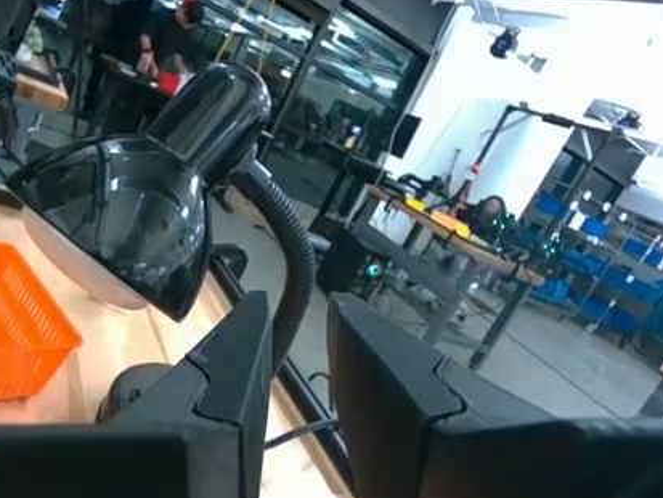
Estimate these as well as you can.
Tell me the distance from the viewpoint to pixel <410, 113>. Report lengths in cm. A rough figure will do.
457 centimeters.
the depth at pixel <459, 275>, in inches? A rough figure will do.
130 inches.
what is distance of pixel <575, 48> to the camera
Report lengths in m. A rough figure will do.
4.23 meters.
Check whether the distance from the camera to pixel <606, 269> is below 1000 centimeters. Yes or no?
Yes.
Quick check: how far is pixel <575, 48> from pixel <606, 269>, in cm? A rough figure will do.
182 centimeters.
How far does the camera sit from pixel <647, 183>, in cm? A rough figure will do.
460 centimeters.
